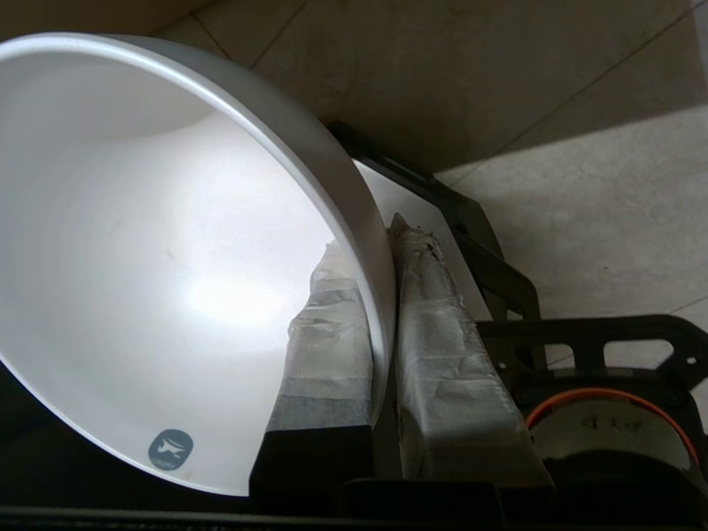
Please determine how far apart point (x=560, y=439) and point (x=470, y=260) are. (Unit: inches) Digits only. 11.4
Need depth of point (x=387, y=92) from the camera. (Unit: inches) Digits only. 26.3
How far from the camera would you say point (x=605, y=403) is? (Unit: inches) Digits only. 10.0
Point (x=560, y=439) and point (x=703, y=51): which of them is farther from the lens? point (x=703, y=51)
